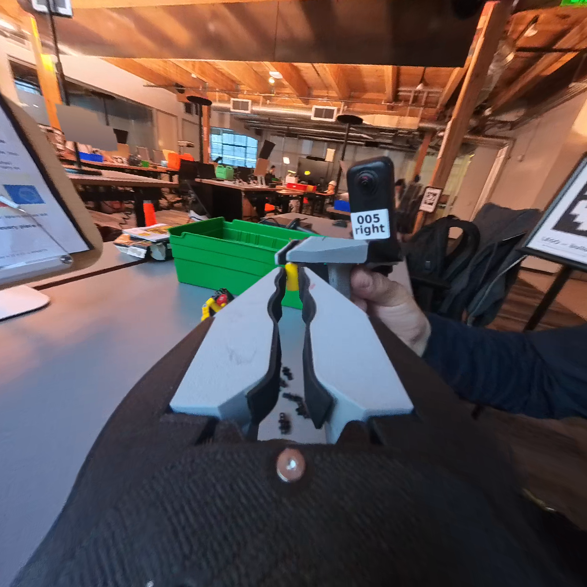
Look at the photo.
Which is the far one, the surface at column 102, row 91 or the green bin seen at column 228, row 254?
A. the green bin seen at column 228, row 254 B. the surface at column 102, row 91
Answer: B
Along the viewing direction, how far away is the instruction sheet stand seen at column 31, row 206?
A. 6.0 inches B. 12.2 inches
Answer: B
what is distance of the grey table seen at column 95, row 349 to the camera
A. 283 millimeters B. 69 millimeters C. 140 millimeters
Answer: A
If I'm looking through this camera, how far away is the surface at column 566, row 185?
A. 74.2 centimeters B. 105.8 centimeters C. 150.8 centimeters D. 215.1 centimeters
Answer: A
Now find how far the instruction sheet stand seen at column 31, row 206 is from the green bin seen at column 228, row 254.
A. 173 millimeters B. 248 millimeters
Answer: B
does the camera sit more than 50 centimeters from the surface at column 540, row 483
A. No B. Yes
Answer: B
